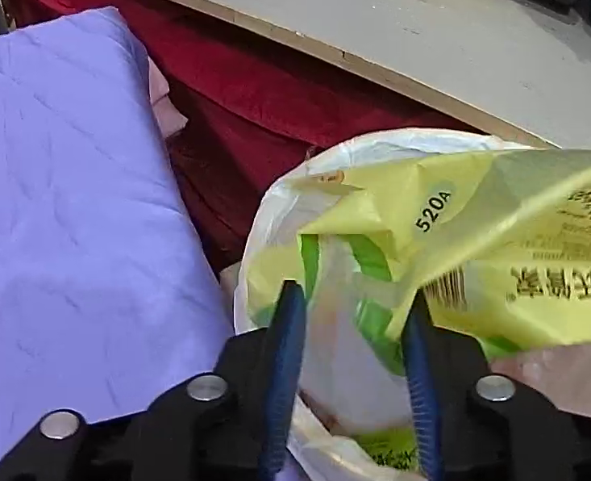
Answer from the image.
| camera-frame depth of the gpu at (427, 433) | Can't see any gpu |
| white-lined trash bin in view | Yep |
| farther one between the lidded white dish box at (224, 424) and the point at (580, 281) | Not in the image |
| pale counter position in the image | (398, 20) |
